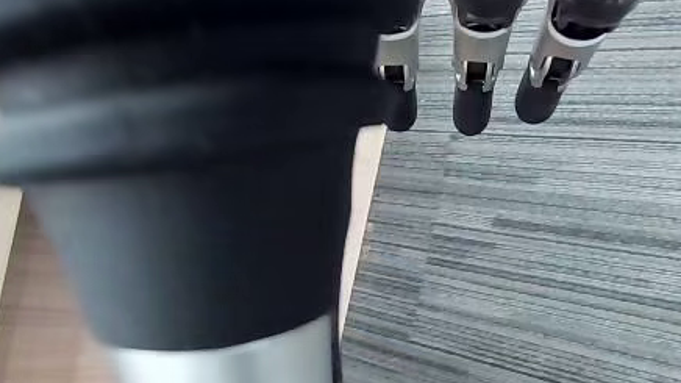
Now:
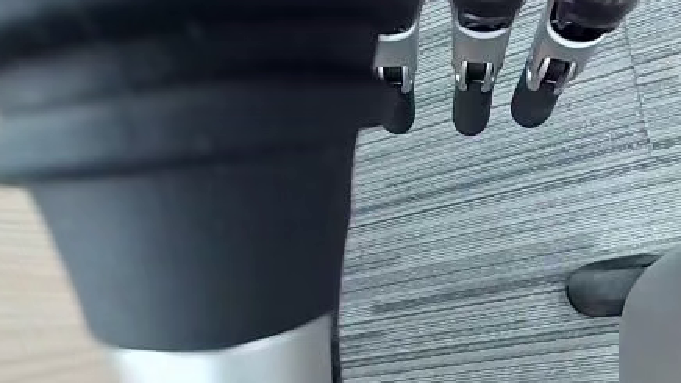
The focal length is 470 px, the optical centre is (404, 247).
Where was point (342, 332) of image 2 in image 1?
[454, 233]
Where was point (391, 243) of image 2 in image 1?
[533, 162]
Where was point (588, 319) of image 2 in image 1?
out of view
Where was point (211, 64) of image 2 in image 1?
on the gripper
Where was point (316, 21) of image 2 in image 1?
on the gripper
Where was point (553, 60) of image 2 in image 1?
on the gripper
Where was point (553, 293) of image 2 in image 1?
out of view
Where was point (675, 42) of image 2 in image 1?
out of view
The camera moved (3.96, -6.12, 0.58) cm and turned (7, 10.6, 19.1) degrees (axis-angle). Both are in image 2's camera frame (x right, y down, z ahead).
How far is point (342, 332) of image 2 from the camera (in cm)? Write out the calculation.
Match in image 1: (454, 233)
Lens distortion: small
Corrected for the turn = (454, 233) rotated by (-7, -10.6, -19.1) degrees = (371, 288)
Disparity in y = 288 − 332 = -44 px
Pixels from centre = 288 − 247 = 41 px
Depth = (focal length × move down − pixels from centre × move ahead) ÷ disparity = (470 × (-6.12) − 41 × 0.58) ÷ (-44) = (-2876.4 − 23.78) ÷ (-44) = -2900.18 ÷ (-44) = 65.9 cm
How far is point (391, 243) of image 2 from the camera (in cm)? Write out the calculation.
Match in image 1: (533, 162)
Lens distortion: small
Corrected for the turn = (533, 162) rotated by (-7, -10.6, -19.1) degrees = (419, 199)
Disparity in y = 199 − 243 = -44 px
Pixels from centre = 199 − 247 = -48 px
Depth = (focal length × move down − pixels from centre × move ahead) ÷ disparity = (470 × (-6.12) − (-48) × 0.58) ÷ (-44) = (-2876.4 − (-27.84)) ÷ (-44) = -2848.56 ÷ (-44) = 64.7 cm
